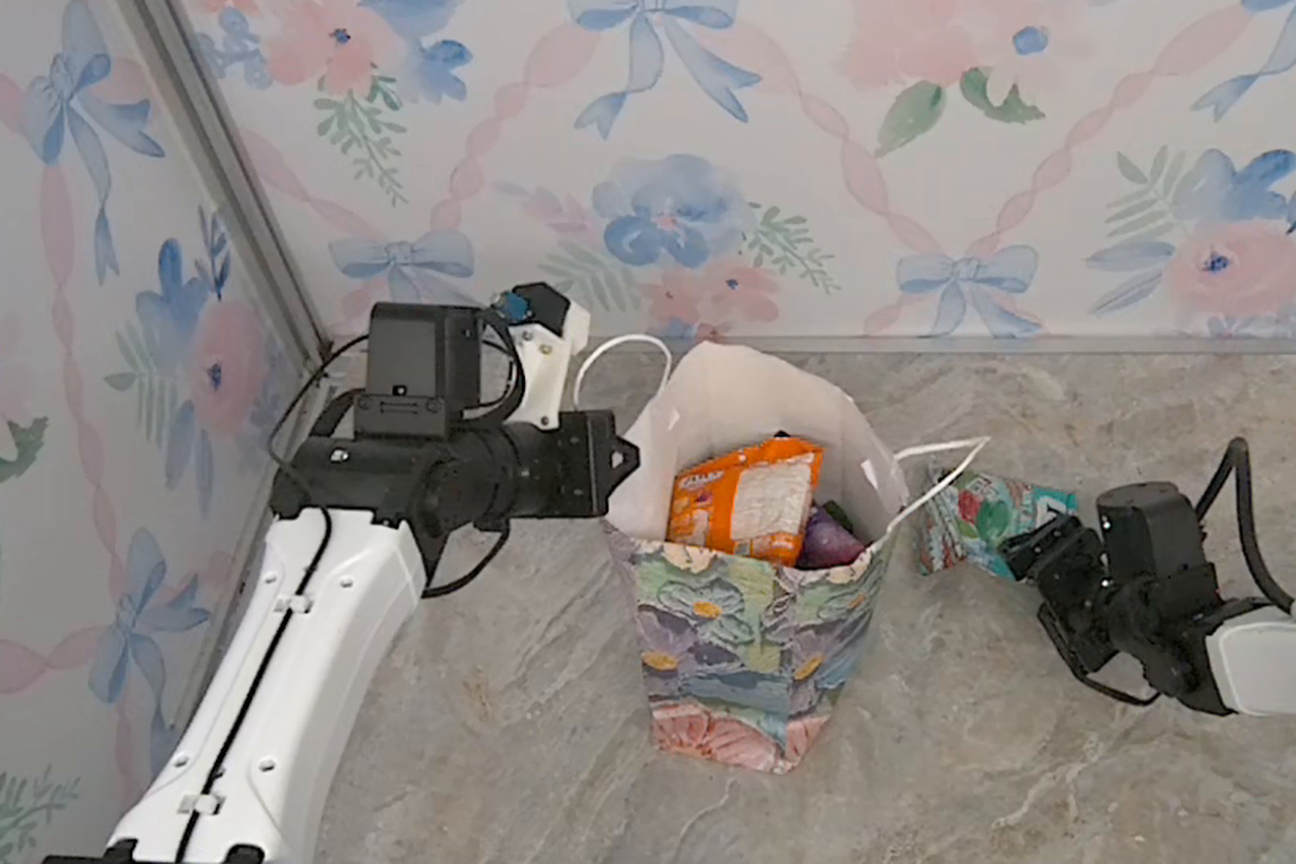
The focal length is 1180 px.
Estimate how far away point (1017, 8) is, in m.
0.989
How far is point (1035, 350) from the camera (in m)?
1.238
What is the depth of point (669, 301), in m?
1.232
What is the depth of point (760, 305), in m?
1.237
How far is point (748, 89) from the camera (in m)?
1.048
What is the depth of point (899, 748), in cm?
95.1
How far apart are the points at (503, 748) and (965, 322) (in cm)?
64.2
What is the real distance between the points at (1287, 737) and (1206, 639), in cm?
29.5
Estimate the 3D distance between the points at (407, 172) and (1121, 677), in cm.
79.3
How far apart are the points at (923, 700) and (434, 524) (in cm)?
50.8
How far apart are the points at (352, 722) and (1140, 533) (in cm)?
51.4
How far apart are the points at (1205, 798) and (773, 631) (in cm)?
39.1
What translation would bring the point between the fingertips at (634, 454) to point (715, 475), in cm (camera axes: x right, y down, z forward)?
5.0, 1.5, 7.7
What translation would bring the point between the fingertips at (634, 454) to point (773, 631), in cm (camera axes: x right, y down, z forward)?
9.8, 11.9, -3.1
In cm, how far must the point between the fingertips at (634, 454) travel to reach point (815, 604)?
16.8
